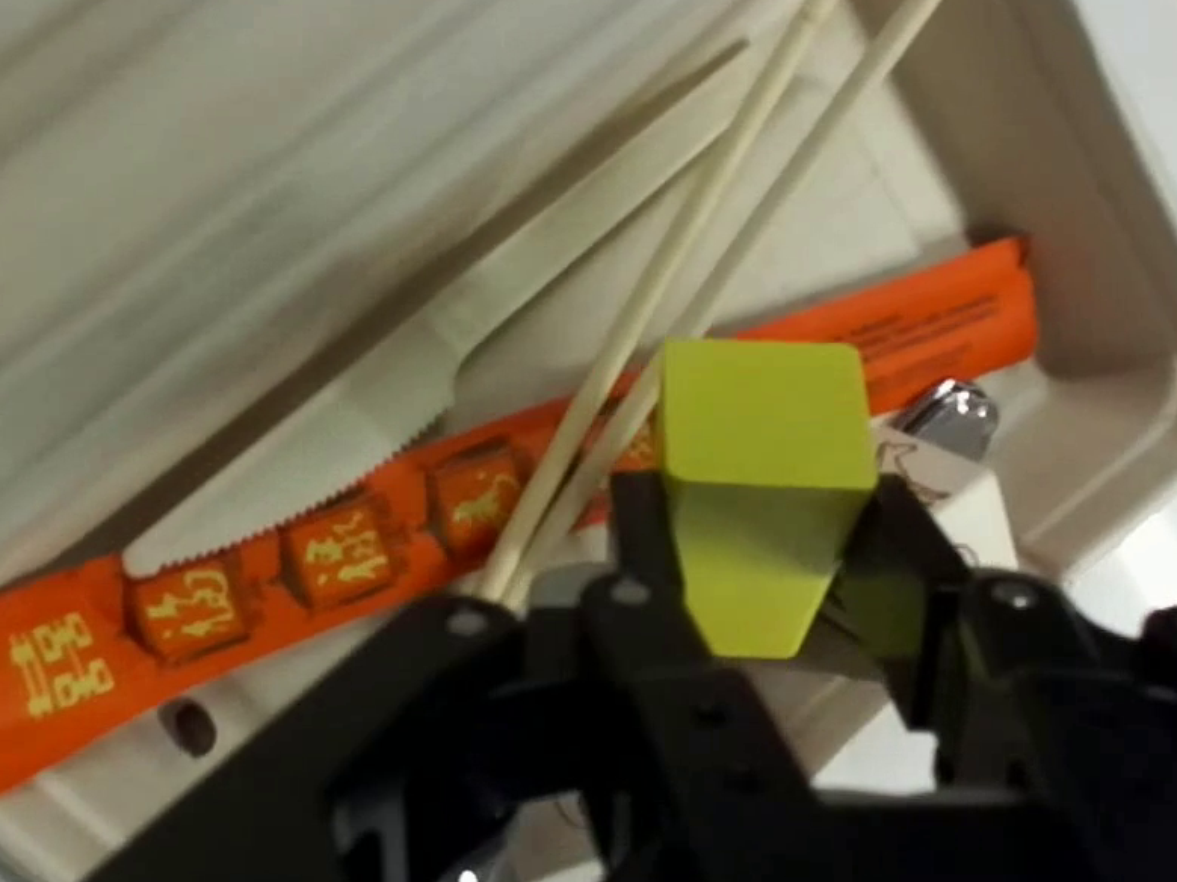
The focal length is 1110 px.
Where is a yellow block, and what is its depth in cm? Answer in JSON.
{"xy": [762, 410], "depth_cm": 16.2}
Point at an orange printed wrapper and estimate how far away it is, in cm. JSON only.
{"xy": [91, 644], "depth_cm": 18.4}
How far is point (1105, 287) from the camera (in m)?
0.22
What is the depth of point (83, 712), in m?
0.18
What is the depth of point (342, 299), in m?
0.18
